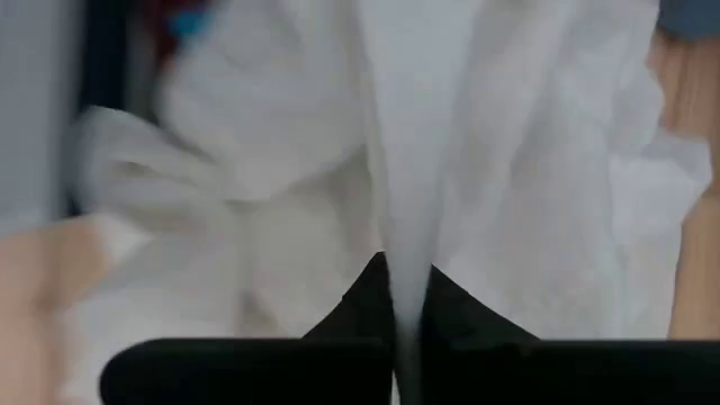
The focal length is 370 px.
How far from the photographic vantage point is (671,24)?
10.07 inches

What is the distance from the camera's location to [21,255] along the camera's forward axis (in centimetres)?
29.0

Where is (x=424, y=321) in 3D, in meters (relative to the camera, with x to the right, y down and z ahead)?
(0.012, 0.022, 0.070)

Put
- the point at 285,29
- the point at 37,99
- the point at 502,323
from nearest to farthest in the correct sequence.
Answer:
the point at 502,323
the point at 37,99
the point at 285,29

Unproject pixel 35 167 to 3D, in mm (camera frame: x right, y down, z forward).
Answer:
(-165, -20, 182)

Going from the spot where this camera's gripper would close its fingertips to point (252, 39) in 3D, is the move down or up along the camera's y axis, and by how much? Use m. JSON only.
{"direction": "up", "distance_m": 0.124}

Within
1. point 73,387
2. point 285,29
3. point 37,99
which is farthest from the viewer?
point 73,387

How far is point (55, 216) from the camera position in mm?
201

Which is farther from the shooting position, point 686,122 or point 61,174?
point 686,122

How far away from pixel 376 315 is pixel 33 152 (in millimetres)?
207

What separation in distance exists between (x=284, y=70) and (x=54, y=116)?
124 mm

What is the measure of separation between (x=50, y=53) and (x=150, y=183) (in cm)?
8.1

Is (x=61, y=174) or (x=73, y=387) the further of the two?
(x=73, y=387)

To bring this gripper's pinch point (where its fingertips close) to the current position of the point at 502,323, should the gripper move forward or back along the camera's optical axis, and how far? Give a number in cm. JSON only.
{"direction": "back", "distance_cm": 4.5}

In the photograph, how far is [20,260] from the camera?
0.291 meters

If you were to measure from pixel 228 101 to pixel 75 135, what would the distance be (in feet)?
0.288

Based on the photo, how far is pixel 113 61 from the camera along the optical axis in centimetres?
22.8

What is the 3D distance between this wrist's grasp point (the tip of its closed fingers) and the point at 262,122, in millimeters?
152

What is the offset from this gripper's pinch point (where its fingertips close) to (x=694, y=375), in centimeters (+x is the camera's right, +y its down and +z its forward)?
(2.2, -0.3, -7.4)

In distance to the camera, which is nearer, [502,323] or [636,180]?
[502,323]

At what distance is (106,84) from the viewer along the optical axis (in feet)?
0.742

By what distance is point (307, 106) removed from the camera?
0.736 feet

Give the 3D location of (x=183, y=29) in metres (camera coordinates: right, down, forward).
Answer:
(-0.123, -0.121, 0.247)

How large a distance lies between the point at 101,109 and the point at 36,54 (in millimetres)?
55

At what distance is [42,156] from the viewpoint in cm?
18.5

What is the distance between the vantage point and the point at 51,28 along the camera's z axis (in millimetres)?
179

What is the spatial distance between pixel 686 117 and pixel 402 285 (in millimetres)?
313
